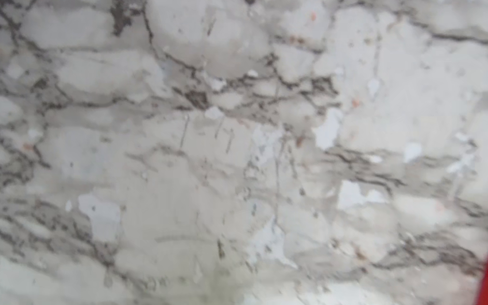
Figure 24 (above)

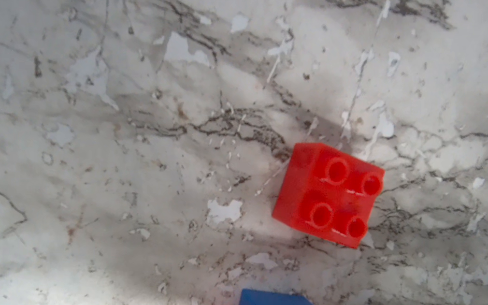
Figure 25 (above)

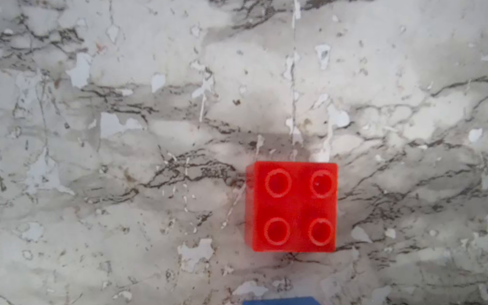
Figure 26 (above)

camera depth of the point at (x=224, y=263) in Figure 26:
5.2 inches
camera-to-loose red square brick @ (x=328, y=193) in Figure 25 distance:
5.0 inches
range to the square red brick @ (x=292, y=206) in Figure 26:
4.6 inches
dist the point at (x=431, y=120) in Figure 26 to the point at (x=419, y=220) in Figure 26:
1.6 inches
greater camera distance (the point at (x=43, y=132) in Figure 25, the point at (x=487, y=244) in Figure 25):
The point at (x=487, y=244) in Figure 25
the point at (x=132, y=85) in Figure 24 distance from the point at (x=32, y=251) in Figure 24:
2.5 inches
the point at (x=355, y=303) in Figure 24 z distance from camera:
4.6 inches
